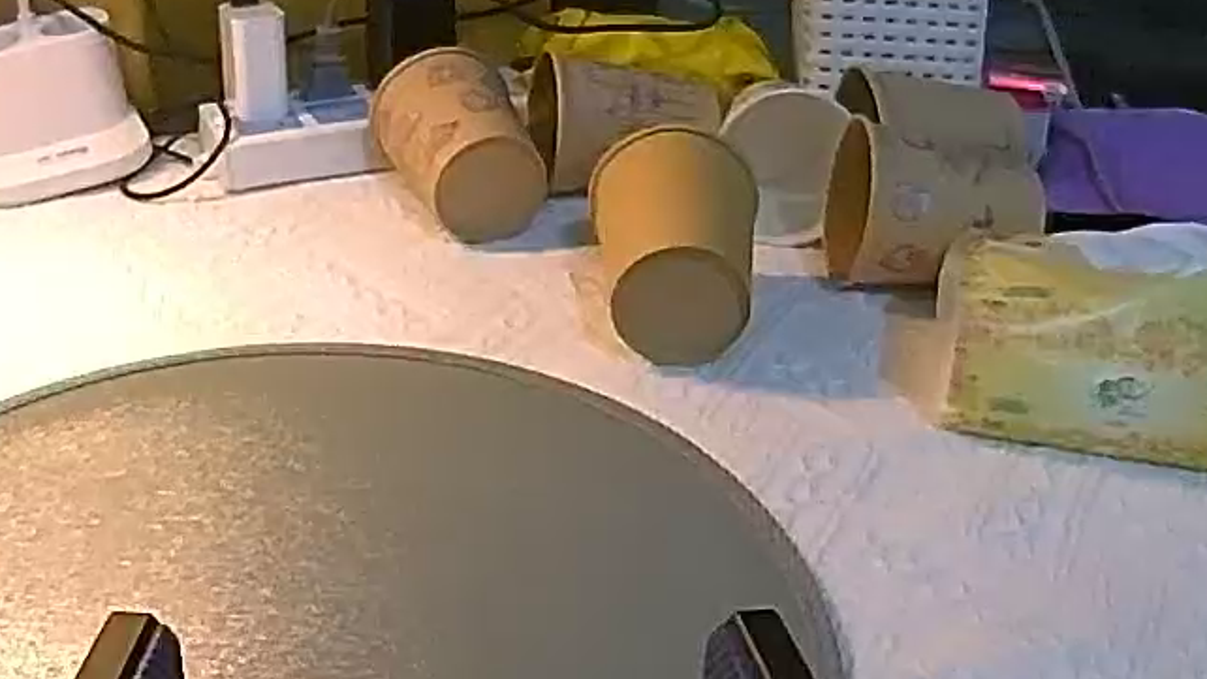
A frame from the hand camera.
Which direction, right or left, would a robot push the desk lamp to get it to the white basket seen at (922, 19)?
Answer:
right
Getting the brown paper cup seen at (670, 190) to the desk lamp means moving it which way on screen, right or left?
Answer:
left
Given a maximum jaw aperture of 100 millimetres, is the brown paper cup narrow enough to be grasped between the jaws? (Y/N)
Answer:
Y
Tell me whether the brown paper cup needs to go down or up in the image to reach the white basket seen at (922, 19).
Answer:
up
